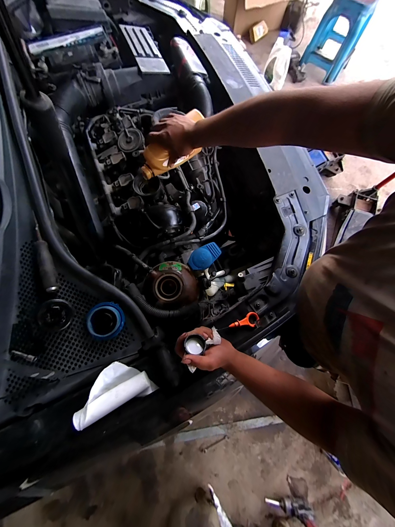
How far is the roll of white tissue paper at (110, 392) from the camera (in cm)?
43.1
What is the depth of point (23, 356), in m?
0.38
